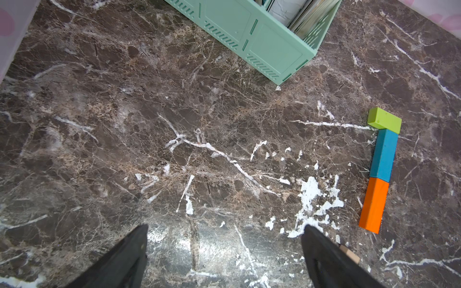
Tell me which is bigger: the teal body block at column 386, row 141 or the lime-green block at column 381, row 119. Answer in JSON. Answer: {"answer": "teal body block"}
